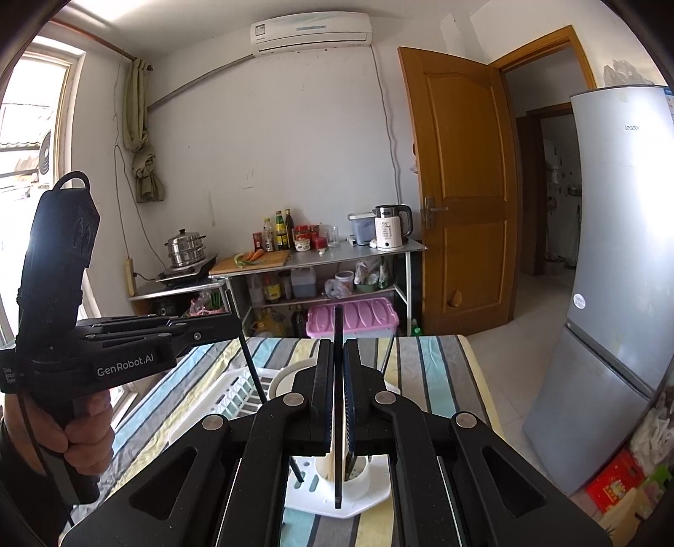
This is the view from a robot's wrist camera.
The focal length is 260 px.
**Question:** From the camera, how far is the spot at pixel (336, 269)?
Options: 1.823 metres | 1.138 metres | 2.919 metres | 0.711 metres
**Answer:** 1.823 metres

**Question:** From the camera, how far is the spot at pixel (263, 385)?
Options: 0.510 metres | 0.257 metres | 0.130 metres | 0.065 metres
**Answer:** 0.510 metres

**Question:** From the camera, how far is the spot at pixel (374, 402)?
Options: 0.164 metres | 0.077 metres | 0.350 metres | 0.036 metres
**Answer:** 0.077 metres

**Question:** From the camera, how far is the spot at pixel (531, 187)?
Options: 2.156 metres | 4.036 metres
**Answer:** 2.156 metres

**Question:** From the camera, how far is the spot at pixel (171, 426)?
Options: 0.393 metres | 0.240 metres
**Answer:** 0.393 metres

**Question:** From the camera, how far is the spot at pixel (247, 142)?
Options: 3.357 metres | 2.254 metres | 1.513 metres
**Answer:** 1.513 metres

